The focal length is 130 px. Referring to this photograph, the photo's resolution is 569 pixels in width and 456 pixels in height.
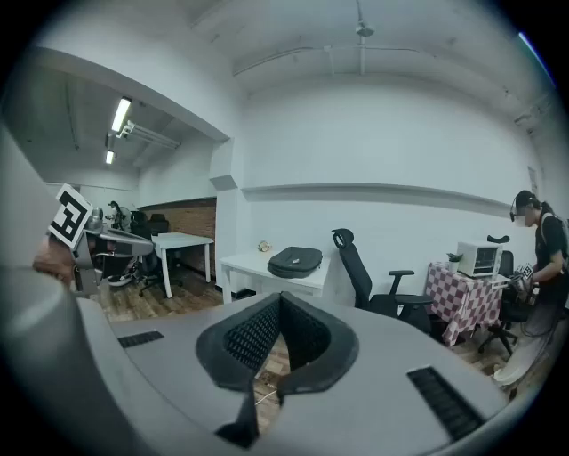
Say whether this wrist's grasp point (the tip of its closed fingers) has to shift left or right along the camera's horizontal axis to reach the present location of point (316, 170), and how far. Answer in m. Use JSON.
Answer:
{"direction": "right", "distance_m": 0.343}

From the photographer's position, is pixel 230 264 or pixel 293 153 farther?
pixel 293 153

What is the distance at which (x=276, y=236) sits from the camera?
5.373 ft

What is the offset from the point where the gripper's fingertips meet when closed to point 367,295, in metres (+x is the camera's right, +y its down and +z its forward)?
(0.663, 0.483, 0.774)

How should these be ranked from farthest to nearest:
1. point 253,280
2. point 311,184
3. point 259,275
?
point 253,280 > point 311,184 > point 259,275

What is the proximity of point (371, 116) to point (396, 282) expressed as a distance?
1.741 meters

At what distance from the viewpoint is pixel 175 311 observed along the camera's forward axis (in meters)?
1.158

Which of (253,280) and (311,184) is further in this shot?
(253,280)

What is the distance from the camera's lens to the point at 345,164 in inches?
47.13

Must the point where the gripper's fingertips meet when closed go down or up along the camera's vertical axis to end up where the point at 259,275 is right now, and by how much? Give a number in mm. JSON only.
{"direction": "down", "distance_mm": 268}

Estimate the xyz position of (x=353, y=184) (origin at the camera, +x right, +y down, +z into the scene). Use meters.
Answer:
(0.707, -0.418, 1.237)

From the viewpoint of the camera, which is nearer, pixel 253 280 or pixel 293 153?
pixel 293 153

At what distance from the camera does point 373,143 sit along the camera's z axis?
1083 millimetres

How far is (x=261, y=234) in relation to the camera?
5.607ft

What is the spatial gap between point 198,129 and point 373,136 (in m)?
1.975

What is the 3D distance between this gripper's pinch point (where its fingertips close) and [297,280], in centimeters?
68.3

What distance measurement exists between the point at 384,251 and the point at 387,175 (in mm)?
771

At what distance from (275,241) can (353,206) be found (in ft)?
3.238

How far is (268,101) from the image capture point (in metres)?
1.481

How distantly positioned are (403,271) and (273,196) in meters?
1.623

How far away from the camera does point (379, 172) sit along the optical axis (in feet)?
3.555

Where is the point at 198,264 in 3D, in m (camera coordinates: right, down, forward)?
(-1.561, 0.715, 2.200)

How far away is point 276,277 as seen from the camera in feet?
2.567

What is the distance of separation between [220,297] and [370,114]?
2905 mm

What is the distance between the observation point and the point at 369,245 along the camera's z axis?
1261 mm

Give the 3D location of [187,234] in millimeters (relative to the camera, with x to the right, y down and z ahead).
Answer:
(-1850, 162, 2270)

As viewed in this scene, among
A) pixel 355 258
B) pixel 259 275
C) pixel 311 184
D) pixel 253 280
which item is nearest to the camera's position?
pixel 259 275
